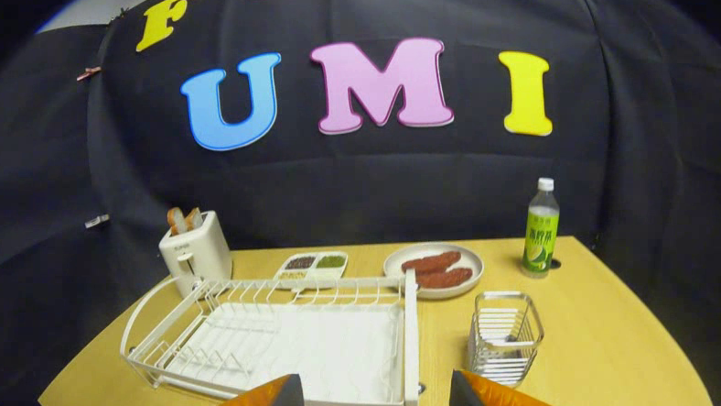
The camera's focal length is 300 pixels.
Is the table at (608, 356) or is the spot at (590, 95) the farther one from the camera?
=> the spot at (590, 95)
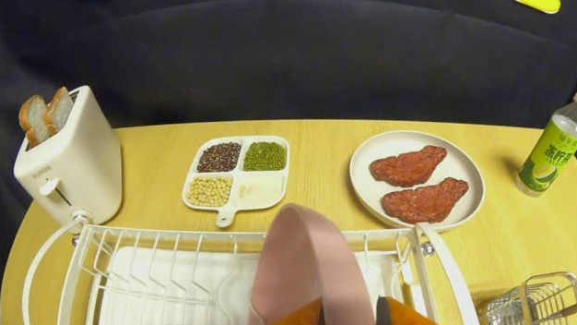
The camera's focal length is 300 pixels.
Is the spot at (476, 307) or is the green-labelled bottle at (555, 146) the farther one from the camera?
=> the green-labelled bottle at (555, 146)
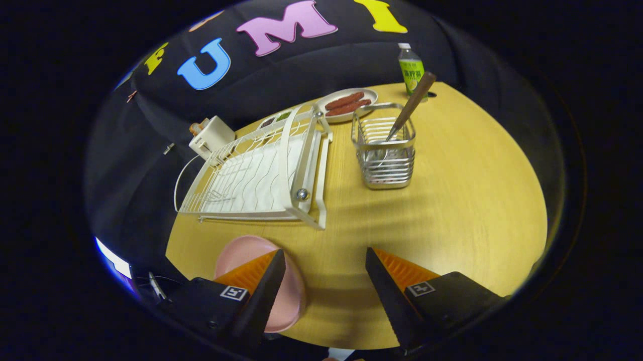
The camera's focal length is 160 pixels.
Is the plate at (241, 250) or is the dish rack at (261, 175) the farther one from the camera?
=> the dish rack
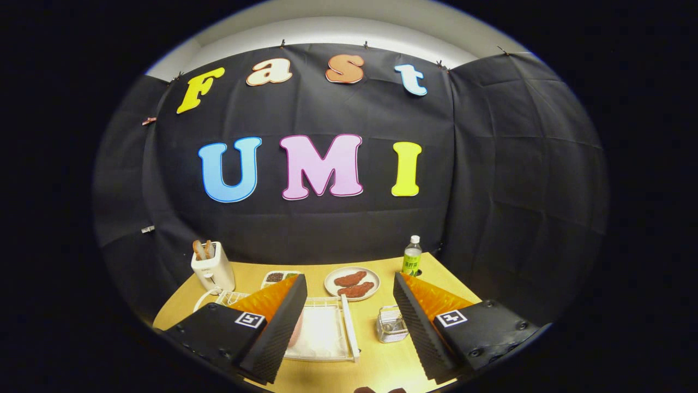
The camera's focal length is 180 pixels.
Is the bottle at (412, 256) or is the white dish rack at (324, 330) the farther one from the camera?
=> the bottle
